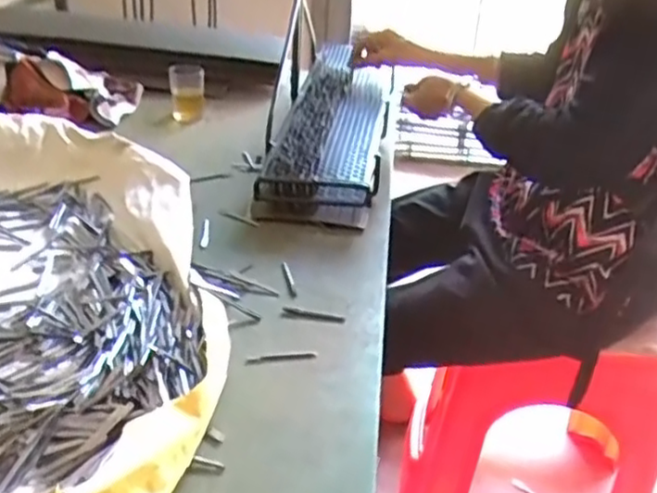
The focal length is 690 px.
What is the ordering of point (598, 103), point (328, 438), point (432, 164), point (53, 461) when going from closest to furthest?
point (53, 461)
point (328, 438)
point (598, 103)
point (432, 164)

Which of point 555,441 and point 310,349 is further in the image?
point 555,441

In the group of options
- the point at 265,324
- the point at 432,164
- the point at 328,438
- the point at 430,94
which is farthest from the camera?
the point at 432,164

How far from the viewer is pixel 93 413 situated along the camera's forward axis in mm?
564

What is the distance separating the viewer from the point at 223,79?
1338mm

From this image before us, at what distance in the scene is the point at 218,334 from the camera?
0.659 m

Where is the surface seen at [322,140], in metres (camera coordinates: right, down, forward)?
(-0.008, -0.151, 0.978)

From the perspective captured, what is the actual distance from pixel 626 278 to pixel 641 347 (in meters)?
0.143

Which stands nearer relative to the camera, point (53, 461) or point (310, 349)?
point (53, 461)

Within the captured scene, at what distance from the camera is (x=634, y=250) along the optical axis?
0.851 metres

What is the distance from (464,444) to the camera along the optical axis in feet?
3.362

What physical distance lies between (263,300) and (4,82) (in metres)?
0.757

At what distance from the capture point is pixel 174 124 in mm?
1222

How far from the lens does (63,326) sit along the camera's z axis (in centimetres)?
68.5

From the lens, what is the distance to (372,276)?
2.705 ft

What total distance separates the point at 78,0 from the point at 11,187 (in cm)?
116.5

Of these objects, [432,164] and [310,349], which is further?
[432,164]

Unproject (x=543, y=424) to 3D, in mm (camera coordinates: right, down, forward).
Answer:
(461, 382, 1471)

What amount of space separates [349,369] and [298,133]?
1.411 ft

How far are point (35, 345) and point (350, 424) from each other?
31.2cm

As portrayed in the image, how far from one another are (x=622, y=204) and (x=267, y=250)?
0.446 m

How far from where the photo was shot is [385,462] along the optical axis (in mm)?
1395

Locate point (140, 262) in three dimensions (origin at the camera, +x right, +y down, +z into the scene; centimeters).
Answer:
(-21.3, 1.8, 77.6)
